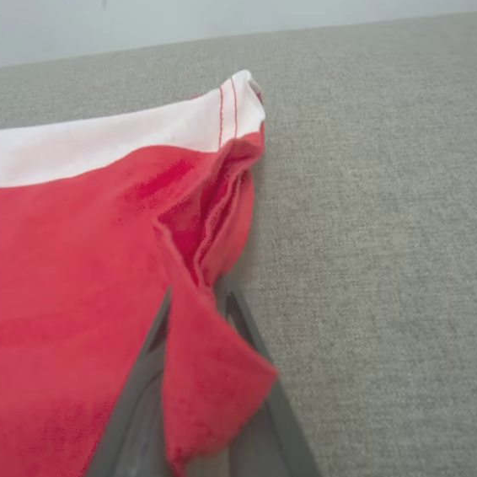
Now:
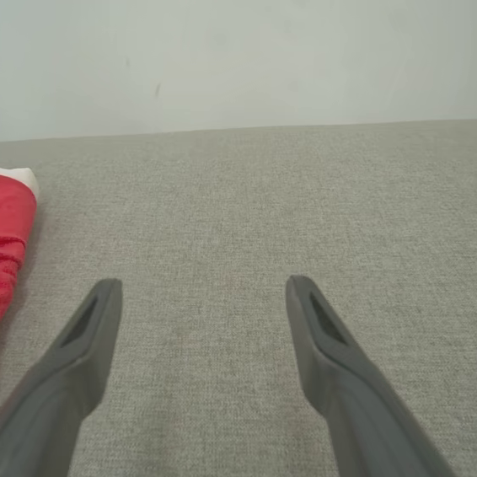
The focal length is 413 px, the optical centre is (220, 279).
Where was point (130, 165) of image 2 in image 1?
[46, 103]
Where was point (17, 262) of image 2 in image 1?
moved
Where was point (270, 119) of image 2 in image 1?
[248, 26]
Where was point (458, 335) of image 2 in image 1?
out of view
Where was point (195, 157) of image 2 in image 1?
[134, 84]
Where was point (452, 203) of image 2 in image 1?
out of view
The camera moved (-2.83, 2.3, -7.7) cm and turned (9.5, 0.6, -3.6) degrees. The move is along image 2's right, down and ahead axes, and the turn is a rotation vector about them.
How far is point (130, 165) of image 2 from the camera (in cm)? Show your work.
Match in image 1: (46, 103)
Lens distortion: small
With the camera's turn undone = (46, 103) rotated by (-9.5, -0.6, 3.6) degrees = (59, 169)
Parallax in x = 59 − 130 = -71 px
Pixels from centre = 59 − 220 = -161 px
Depth = (focal length × move right − pixels from centre × move ahead) ÷ parallax = (413 × (-2.83) − (-161) × (-7.7)) ÷ (-71) = (-1168.79 − 1239.7) ÷ (-71) = -2408.49 ÷ (-71) = 33.9 cm
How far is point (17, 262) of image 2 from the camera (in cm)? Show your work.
Match in image 1: it moved, so can't triangulate
Depth ≈ 21.5 cm
